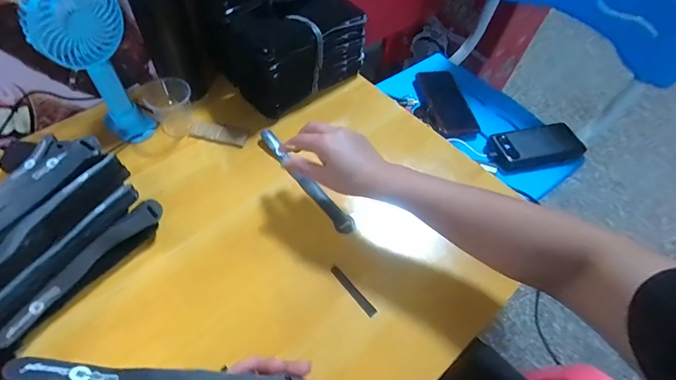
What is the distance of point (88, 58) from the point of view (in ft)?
1.448

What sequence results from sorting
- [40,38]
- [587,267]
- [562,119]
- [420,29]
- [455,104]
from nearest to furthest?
[587,267] < [40,38] < [455,104] < [420,29] < [562,119]

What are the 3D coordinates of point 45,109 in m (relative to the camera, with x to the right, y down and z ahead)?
(-0.465, -0.128, 0.543)

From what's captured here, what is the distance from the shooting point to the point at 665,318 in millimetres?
311

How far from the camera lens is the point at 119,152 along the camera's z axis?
520 mm

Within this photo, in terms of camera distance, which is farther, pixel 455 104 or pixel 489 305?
pixel 455 104

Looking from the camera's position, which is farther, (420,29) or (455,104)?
(420,29)

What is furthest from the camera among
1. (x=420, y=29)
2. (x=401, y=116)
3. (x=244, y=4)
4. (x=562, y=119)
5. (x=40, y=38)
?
(x=562, y=119)

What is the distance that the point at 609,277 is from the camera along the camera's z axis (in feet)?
1.111

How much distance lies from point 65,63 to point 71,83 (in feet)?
0.532

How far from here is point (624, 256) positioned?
1.123 ft

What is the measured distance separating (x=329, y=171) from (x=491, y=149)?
442 millimetres

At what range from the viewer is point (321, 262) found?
1.476 ft

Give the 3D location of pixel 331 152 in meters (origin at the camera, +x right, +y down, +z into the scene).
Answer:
(-0.009, -0.041, 0.404)

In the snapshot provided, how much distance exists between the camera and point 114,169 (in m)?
0.419

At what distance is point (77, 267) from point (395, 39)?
4.439ft

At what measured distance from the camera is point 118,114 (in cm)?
51.3

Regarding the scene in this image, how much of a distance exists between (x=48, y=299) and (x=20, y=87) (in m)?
0.343

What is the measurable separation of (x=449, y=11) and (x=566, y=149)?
0.751 m

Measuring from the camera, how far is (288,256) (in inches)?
17.95

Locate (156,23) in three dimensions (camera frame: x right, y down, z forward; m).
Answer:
(-0.254, -0.232, 0.488)

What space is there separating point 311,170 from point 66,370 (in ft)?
0.921
